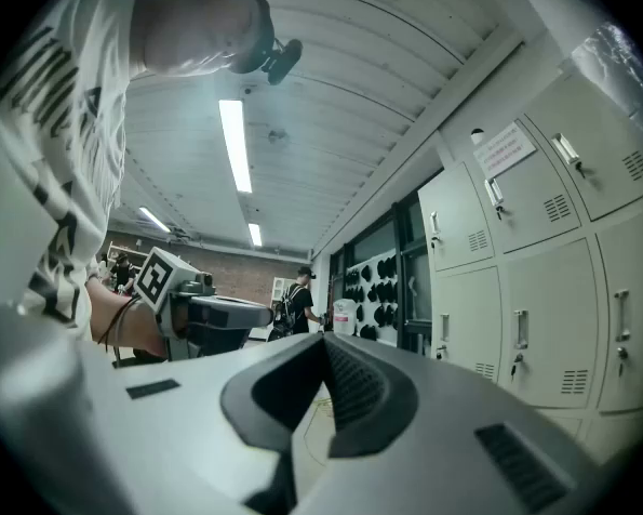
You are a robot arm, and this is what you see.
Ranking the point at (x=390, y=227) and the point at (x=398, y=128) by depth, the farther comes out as the point at (x=390, y=227).
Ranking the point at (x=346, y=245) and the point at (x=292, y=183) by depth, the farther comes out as the point at (x=346, y=245).
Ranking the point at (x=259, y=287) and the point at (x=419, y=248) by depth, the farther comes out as the point at (x=259, y=287).
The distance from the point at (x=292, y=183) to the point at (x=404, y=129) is 5.4 feet.
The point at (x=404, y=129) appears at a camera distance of 4.2 feet.
